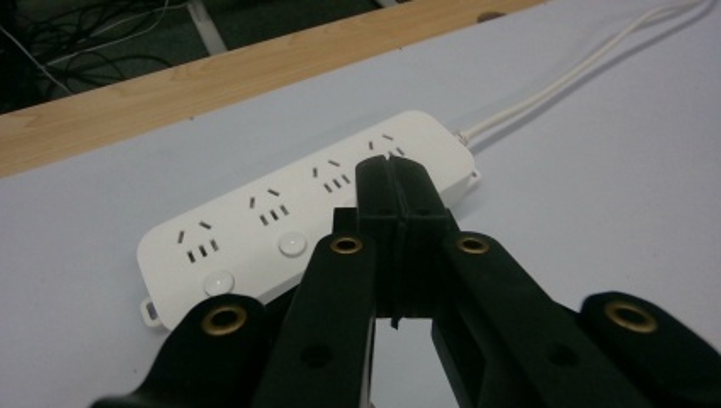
Input: For this image, is the power strip at (308, 226) less than 13 centimeters away from the camera?
Output: No
Input: Who's closer to the camera, the point at (403, 385) or the point at (99, 158)?
Output: Should be the point at (403, 385).
Input: Of the point at (67, 70) and the point at (203, 220), which sits deeper in the scene?
Output: The point at (67, 70) is further away.
